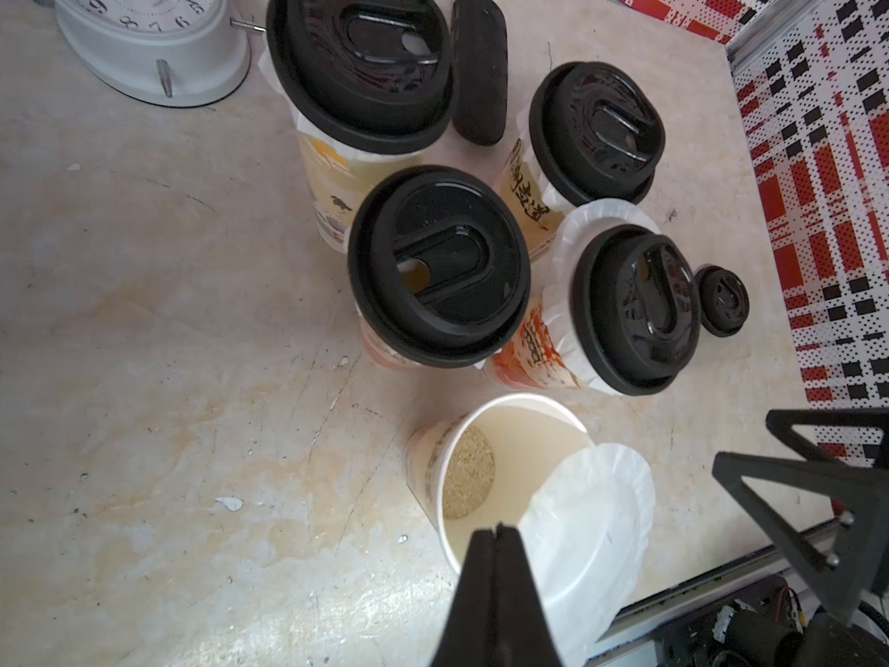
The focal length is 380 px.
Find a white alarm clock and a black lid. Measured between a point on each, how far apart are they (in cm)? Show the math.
White alarm clock: pixel (166, 50), depth ≈ 26.4 cm
Black lid: pixel (439, 273), depth ≈ 16.4 cm
Offset in the image plane ≈ 26.0 cm
Depth offset = 26.4 - 16.4 = 10.0 cm
Total distance = sqrt(offset in the image plane^2 + depth offset^2) = sqrt(26.0^2 + 10.0^2) = 27.9 cm
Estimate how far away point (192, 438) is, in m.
0.27
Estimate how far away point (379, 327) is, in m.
0.16
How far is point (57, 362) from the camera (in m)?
0.24
